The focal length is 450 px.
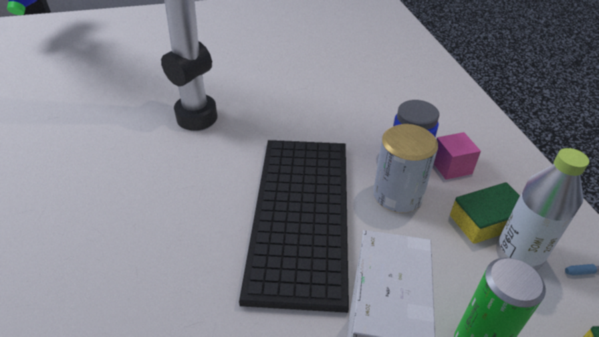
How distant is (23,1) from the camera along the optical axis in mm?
924

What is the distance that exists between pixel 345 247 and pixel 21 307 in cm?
40.1

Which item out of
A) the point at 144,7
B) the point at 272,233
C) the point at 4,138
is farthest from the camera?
the point at 144,7

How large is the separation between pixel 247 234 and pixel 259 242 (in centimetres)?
3.6

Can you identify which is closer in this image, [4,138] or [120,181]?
[120,181]

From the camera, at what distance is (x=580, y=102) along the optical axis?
6.822 feet

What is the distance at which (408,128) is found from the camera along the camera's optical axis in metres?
0.619

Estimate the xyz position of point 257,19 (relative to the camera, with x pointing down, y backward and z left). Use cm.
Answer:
(-36.6, -111.0, 10.3)

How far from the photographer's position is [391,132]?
2.010 ft

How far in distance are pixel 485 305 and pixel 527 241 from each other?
0.159m

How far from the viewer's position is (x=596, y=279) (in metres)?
0.573

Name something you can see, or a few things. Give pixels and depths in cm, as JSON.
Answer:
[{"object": "sponge", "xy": [485, 211], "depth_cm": 60.4}, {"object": "can", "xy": [503, 300], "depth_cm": 40.5}, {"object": "keyboard", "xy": [299, 230], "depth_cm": 61.0}, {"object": "block", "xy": [456, 156], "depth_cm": 67.1}]

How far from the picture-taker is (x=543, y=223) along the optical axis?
518 mm

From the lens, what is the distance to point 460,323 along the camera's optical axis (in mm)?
491

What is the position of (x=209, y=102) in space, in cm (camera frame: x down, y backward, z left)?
(-11.5, -79.1, 15.8)

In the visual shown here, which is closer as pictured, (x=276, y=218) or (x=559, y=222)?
(x=559, y=222)

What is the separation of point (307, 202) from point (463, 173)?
10.03 inches

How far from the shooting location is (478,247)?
609 mm
